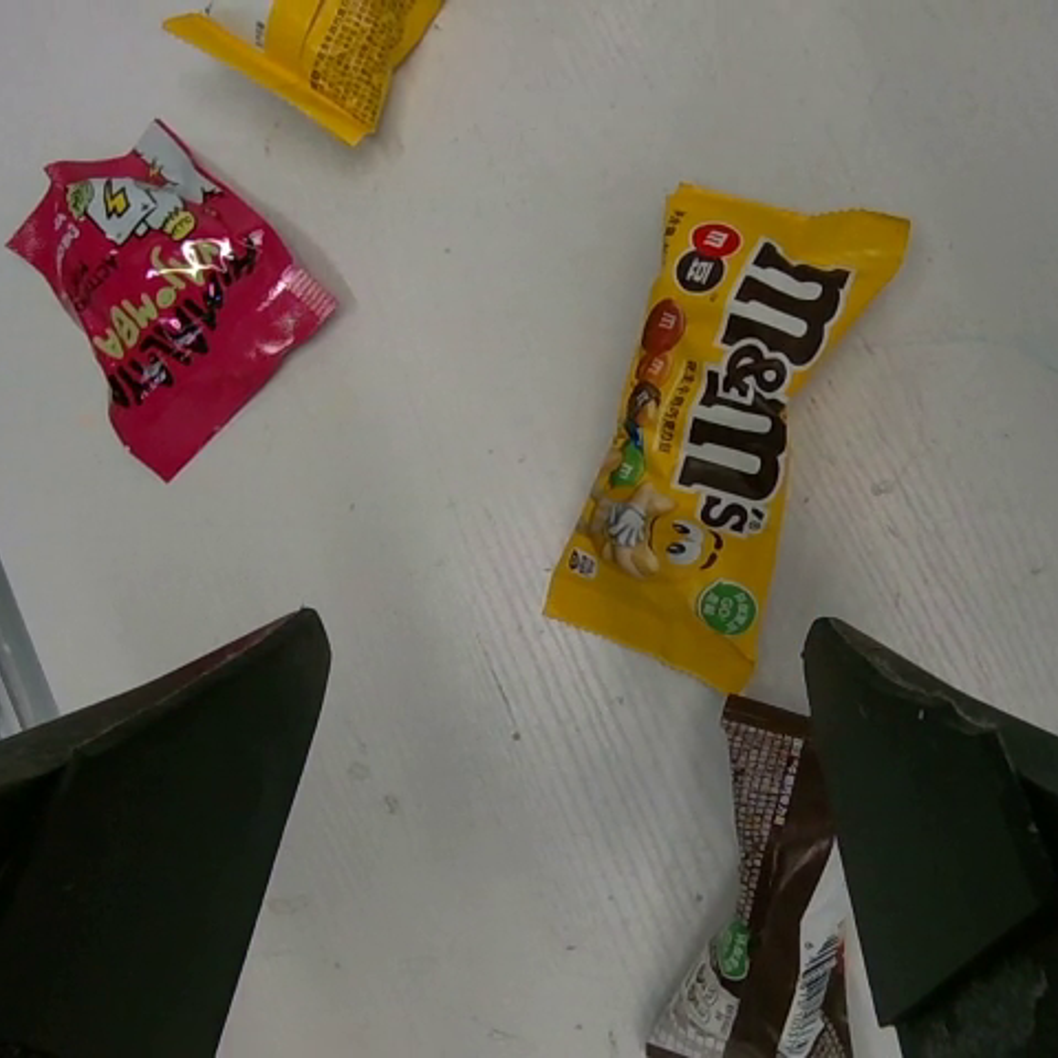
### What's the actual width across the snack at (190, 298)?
approximately 9.4 cm

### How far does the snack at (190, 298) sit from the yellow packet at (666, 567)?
approximately 17.5 cm

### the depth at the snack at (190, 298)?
approximately 27.3 cm

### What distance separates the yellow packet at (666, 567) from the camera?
approximately 23.7 cm

